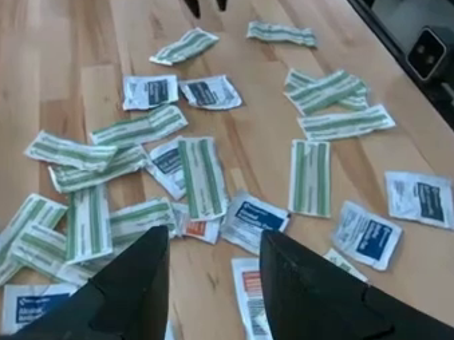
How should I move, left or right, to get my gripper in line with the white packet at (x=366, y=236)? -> right
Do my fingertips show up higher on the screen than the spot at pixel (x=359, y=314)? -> yep
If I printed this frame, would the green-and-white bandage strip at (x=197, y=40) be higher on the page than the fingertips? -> yep
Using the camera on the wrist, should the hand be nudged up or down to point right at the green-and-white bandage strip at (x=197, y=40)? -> up
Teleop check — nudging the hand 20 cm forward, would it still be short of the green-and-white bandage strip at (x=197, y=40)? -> yep
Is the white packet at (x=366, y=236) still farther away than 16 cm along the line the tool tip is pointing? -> yep
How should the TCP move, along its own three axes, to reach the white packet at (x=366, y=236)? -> right 13.6 cm; down 10.7 cm; forward 21.5 cm
